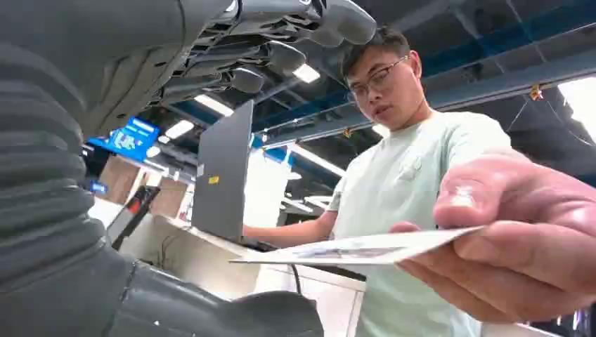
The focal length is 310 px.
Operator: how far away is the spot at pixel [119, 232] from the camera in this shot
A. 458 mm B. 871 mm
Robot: B
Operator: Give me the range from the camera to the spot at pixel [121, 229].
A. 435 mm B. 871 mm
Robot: B
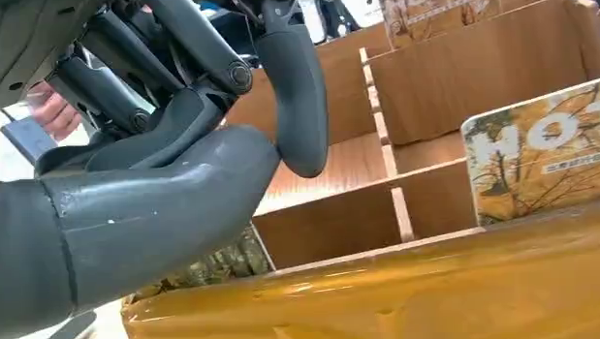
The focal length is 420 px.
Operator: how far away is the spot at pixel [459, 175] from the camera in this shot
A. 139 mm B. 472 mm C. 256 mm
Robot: A
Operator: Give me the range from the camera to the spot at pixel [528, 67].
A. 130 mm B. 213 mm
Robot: B
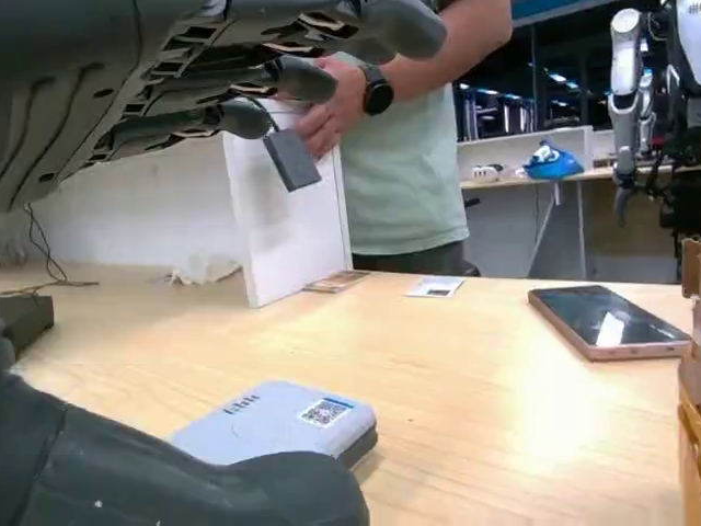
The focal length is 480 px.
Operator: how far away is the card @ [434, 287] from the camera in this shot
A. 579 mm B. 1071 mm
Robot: A
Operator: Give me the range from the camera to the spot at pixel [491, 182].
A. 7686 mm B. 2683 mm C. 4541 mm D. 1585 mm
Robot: B
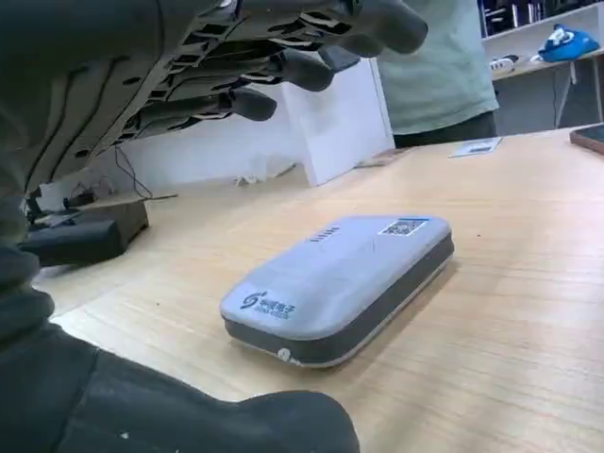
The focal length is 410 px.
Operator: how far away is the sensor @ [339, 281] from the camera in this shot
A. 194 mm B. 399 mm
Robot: A
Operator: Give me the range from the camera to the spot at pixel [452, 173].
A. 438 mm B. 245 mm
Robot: A
